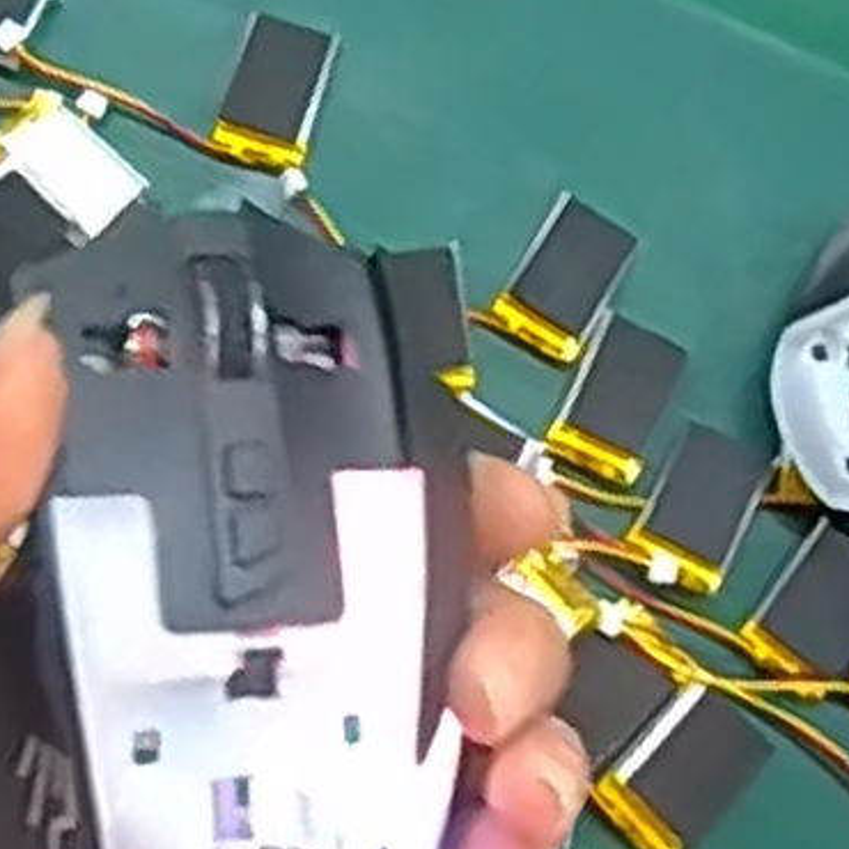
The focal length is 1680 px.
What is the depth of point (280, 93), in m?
0.360
